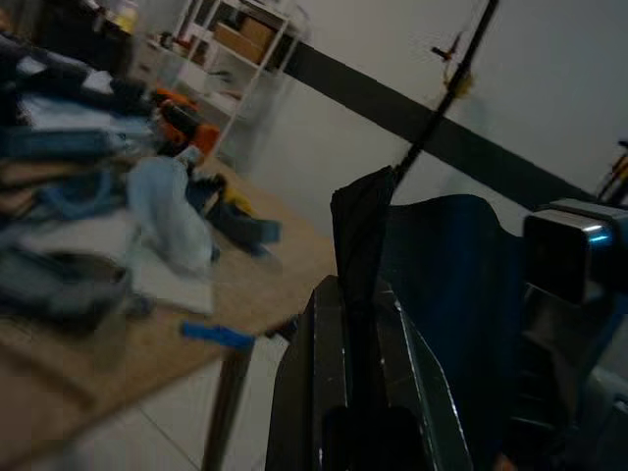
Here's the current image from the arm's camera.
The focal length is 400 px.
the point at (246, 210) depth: 61.8 cm
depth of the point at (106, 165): 48.8 cm
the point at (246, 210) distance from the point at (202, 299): 22.7 cm
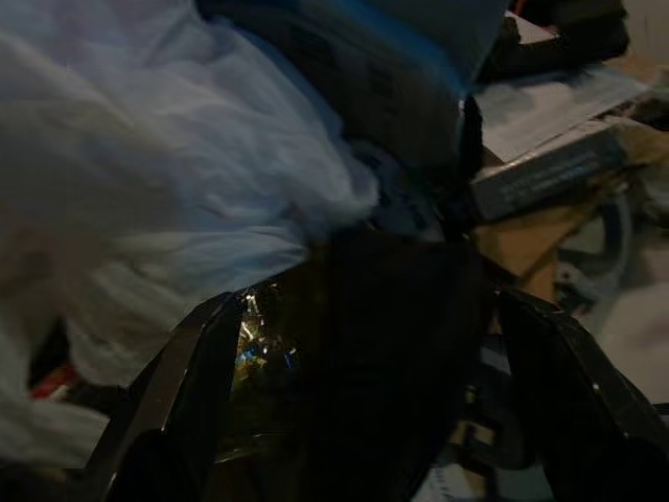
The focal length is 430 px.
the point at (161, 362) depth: 7.6 cm
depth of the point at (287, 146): 15.0 cm
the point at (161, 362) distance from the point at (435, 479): 13.7 cm
